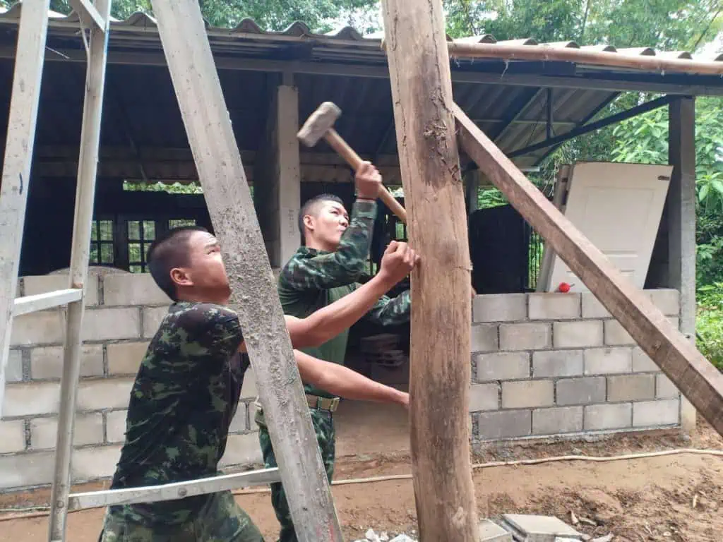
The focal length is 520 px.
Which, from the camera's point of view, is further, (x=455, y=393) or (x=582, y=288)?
(x=582, y=288)

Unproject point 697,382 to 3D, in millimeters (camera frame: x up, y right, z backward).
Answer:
(-245, 742, -1139)

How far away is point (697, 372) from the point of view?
113 cm

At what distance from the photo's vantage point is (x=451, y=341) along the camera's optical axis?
159cm

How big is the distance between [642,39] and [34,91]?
11.7 m

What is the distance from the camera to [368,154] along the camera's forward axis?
7.51m

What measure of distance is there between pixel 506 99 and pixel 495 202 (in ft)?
28.7

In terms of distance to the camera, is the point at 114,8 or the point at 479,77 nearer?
the point at 479,77

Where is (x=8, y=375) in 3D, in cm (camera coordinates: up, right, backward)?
(-68, -230, -336)

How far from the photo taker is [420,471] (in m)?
1.66

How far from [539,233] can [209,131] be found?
95 centimetres

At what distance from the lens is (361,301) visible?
63.7 inches

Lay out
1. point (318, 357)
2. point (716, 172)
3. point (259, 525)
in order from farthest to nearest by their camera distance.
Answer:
point (716, 172)
point (259, 525)
point (318, 357)

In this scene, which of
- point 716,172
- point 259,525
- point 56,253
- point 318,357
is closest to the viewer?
point 318,357

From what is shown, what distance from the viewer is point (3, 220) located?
3.44ft

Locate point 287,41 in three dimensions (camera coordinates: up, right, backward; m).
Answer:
(1.49, -0.48, -3.35)

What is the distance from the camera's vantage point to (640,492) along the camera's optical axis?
12.1ft

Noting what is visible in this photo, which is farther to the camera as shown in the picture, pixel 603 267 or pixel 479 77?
pixel 479 77

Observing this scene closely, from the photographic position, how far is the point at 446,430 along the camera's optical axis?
161 cm

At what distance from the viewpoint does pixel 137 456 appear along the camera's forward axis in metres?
1.70

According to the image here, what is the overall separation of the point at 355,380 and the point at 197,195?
24.6 feet

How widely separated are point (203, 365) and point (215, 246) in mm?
399

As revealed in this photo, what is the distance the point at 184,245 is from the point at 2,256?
68 cm
